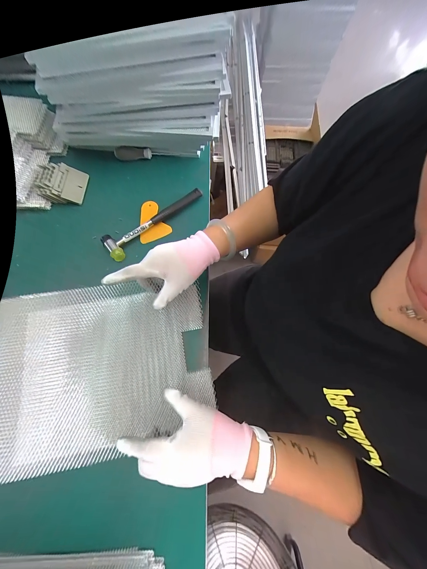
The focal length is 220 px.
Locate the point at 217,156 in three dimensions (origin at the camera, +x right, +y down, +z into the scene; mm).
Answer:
(15, -469, 788)

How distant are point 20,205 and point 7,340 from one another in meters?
0.314

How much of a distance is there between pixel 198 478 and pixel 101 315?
10.92 inches

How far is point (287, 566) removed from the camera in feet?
2.343

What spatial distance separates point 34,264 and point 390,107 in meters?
0.633

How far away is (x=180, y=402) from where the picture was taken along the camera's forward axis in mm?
306

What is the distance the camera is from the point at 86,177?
52.4 centimetres

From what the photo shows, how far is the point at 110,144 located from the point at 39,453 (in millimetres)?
608

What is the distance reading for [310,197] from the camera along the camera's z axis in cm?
26.4

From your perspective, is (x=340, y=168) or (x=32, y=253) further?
(x=32, y=253)

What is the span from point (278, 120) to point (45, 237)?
1509mm

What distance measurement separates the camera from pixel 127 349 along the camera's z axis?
37.9cm

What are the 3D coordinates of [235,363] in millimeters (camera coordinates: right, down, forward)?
(60, 217, 588)

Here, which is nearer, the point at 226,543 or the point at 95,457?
the point at 95,457

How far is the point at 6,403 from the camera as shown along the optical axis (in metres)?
0.311

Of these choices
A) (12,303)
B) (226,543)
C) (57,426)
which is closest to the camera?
(57,426)

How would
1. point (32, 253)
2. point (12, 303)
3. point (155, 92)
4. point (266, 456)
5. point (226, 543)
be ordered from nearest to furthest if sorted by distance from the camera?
point (266, 456) → point (12, 303) → point (155, 92) → point (32, 253) → point (226, 543)

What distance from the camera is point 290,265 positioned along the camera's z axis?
295 millimetres

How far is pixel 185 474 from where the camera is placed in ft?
0.878

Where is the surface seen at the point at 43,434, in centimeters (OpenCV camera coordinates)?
(-23.7, 20.9, 30.0)

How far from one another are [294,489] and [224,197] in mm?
1123

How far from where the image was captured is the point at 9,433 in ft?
0.971

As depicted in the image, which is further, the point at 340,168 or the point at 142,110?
the point at 142,110
